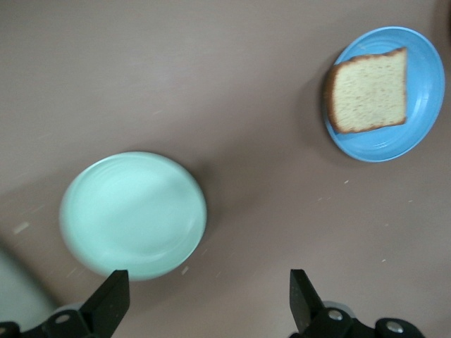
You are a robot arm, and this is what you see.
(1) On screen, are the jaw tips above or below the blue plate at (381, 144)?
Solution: The jaw tips appear below the blue plate at (381, 144) in the image.
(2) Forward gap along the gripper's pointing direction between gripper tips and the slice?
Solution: 24.5cm from the fingertips.
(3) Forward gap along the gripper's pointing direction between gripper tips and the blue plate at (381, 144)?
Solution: 29.3cm from the fingertips.
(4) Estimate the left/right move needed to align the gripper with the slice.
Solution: My estimate is 21.0cm right.
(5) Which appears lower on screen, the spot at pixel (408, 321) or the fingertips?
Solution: In the photo, the spot at pixel (408, 321) appears lower than the fingertips.
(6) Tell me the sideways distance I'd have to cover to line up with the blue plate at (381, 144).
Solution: Should be 26.4cm right.
